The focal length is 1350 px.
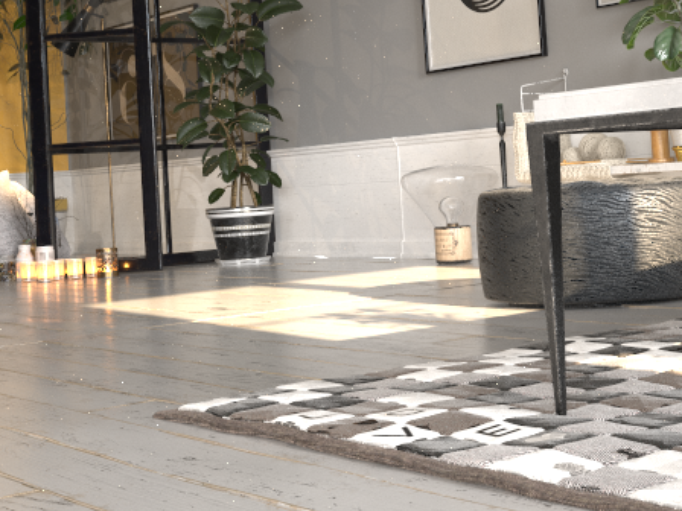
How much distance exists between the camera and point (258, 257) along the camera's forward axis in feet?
23.0

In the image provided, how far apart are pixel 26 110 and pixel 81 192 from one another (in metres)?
2.60

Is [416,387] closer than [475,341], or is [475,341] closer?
[416,387]

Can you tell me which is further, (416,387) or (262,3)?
(262,3)

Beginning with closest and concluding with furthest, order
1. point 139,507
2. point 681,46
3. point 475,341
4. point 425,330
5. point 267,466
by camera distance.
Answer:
1. point 139,507
2. point 267,466
3. point 475,341
4. point 425,330
5. point 681,46

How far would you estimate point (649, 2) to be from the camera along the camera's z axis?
529cm

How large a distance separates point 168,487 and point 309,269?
4348mm

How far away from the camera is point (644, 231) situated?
12.0 ft

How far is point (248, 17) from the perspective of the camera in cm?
756

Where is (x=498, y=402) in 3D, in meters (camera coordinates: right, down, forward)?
(0.25, 0.23, 2.19)

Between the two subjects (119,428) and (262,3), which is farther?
(262,3)

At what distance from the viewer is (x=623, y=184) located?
12.1 ft

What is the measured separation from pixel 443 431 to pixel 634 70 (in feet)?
12.1

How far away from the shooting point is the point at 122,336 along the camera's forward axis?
384 cm

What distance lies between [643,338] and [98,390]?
3.75ft

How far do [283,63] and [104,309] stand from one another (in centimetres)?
298

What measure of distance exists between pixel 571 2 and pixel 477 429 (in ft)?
13.0

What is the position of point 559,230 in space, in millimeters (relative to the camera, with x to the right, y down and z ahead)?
(332, -38, 2039)

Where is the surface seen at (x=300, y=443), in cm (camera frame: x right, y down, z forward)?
(-6, 28, 205)

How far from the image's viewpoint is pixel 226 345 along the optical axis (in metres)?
3.44

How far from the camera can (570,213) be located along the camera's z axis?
145 inches

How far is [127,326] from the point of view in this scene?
411 cm

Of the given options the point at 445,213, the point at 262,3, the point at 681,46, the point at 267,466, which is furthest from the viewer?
the point at 262,3
